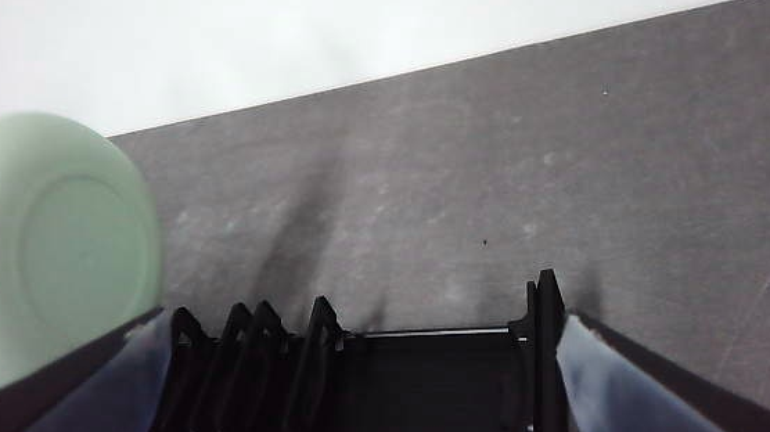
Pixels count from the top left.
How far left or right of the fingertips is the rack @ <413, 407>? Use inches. Measured sideways from the fingers, the position of the rack @ <413, 407> is 1.4 inches to the right.
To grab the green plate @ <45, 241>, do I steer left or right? Relative to my fingers, the green plate @ <45, 241> is on my left.
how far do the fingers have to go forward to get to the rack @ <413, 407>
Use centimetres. Projected onto the approach axis, the distance from the fingertips to the rack @ <413, 407> comes to 25.7 centimetres.
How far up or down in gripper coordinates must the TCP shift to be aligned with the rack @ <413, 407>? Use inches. The TCP, moving up or down in the gripper's frame to center on the rack @ <413, 407>, needs to go 9.2 inches down.
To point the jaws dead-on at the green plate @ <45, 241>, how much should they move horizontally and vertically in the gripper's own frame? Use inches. The alignment correction needed for the green plate @ <45, 241> in the end effector's frame is 7.8 inches to the left and 3.6 inches down.
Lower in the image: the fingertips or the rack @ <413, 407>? The rack @ <413, 407> is lower in the image.
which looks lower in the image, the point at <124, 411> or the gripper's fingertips The point at <124, 411> is lower in the image.
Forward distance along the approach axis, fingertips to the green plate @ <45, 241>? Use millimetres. The remaining forward travel before the fingers are even with the green plate @ <45, 241> is 240 millimetres.
